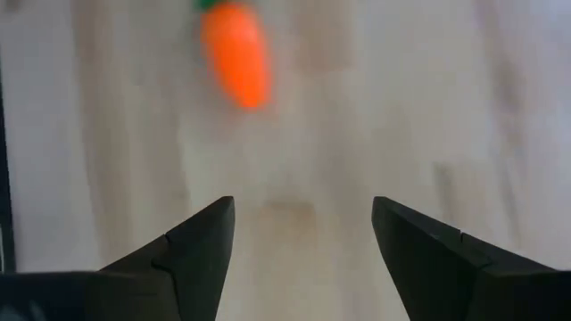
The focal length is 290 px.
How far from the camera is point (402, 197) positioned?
20.7 centimetres

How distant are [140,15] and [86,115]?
0.301 feet

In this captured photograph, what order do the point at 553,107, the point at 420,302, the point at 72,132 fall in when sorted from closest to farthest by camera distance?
the point at 420,302 < the point at 553,107 < the point at 72,132

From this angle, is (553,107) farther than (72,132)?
No

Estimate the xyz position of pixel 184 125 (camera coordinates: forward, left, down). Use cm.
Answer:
(22.4, 7.8, -2.8)

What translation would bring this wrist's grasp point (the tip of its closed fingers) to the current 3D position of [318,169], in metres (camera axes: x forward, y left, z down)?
(0.104, -0.014, -0.012)

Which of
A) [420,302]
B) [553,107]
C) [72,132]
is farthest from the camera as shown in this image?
[72,132]

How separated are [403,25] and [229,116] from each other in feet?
0.482

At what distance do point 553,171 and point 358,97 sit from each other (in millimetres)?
144

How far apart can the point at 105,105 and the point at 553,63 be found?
0.336m

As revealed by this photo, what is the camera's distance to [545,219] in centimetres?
19.8

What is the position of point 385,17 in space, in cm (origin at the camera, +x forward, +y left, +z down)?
(21.5, -7.5, -10.8)

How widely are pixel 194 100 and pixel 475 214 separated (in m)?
0.223

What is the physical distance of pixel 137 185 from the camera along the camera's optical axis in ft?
0.738

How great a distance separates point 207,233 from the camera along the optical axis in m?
0.075

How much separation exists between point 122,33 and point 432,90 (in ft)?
0.807

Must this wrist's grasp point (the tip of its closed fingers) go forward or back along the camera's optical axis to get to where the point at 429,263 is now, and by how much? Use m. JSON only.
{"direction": "back", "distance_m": 0.035}

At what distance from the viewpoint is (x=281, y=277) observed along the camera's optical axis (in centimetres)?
21.2

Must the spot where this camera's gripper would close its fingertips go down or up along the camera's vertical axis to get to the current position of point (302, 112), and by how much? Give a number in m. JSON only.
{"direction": "up", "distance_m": 0.055}

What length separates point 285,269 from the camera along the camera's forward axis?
212 mm

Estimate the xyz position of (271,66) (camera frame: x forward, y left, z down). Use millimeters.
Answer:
(221, 10, -73)

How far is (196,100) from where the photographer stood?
0.224 metres

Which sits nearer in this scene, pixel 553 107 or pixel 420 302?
pixel 420 302

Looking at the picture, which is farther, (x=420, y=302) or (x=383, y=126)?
(x=383, y=126)

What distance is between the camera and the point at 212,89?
0.224 metres

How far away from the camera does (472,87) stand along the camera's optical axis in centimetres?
20.7

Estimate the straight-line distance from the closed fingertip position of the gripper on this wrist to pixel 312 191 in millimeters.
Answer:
104
